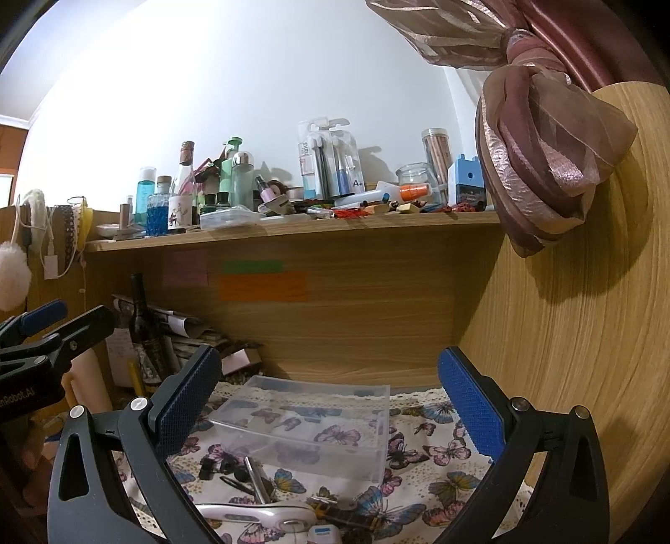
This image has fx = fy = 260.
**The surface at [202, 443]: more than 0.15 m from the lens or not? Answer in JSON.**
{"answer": true}

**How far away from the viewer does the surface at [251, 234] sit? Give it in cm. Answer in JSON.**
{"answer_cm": 30.4}

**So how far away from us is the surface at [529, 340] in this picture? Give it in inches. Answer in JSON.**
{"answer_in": 8.6}

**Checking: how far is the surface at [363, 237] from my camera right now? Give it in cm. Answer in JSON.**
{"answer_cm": 48.6}

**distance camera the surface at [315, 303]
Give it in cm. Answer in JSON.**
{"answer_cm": 51.6}

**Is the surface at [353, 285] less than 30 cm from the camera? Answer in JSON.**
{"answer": false}

